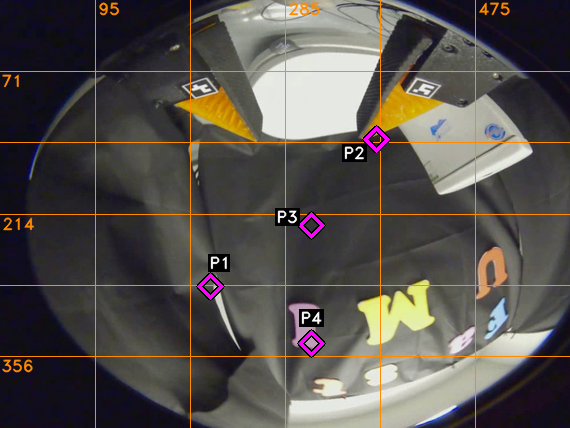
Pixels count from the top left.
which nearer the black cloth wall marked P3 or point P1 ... point P1
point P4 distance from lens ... 77 cm
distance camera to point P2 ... 102 cm
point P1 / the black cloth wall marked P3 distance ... 61 cm
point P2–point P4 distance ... 142 cm
